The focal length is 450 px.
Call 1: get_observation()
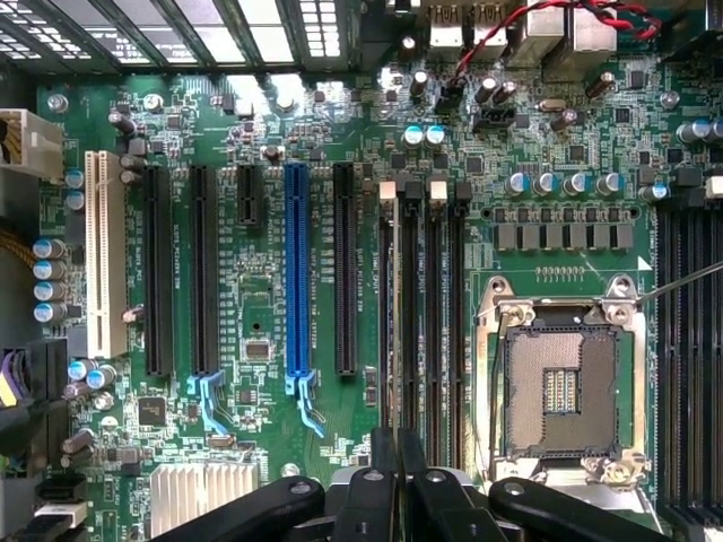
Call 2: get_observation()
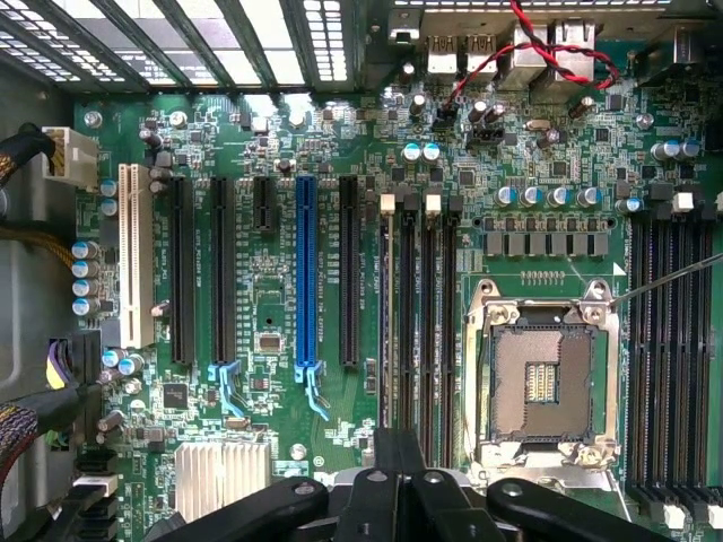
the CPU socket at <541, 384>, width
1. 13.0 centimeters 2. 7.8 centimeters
2
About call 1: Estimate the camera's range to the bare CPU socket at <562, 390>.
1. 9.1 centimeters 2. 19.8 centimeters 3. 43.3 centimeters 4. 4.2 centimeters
2
